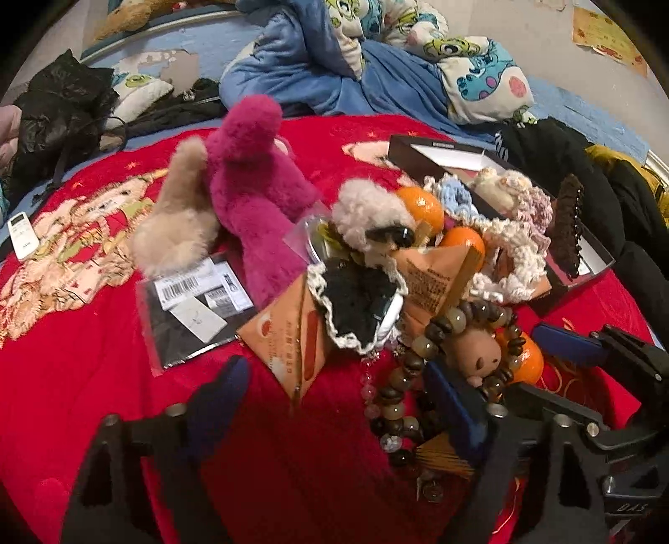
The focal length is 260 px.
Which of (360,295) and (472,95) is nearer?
(360,295)

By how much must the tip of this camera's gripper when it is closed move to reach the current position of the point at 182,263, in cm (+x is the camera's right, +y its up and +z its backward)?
(-10.1, 5.0, -1.7)

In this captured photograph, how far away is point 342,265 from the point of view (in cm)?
11.3

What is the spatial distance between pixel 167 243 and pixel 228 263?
46mm

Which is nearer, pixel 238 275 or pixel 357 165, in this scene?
pixel 238 275

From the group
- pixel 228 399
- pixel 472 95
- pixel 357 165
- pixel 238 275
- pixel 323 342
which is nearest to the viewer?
pixel 228 399

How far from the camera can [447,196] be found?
166mm

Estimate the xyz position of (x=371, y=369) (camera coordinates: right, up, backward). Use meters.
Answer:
(0.019, -0.042, -0.125)

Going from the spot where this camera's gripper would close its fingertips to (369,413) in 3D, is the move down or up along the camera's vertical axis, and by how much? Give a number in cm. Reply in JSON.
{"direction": "down", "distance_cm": 2.4}

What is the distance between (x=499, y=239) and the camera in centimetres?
13.6

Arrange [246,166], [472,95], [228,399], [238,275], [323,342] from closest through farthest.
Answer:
1. [228,399]
2. [323,342]
3. [246,166]
4. [238,275]
5. [472,95]

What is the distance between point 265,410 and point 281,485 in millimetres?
37

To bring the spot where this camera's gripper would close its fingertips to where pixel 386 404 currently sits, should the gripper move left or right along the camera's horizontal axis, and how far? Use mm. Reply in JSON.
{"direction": "right", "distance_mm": 23}

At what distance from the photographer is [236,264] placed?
0.542 ft

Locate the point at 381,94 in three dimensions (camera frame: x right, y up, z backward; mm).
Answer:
(138, 569, -591)

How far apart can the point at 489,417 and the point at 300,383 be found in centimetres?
7.6

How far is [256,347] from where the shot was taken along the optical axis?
0.115 meters

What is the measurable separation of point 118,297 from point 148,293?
0.103 feet

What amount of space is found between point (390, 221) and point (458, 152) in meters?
0.384

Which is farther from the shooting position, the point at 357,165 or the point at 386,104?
the point at 386,104

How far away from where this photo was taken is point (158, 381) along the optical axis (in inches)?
4.07

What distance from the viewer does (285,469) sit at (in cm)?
8.7

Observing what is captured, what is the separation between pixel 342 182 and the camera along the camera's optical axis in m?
0.274

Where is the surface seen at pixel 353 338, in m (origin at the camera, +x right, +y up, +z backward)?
(0.007, -0.020, -0.095)

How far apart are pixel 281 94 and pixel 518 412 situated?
75.4 cm

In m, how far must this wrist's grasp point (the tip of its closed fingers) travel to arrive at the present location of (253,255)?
0.068

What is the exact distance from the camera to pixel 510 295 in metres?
0.109
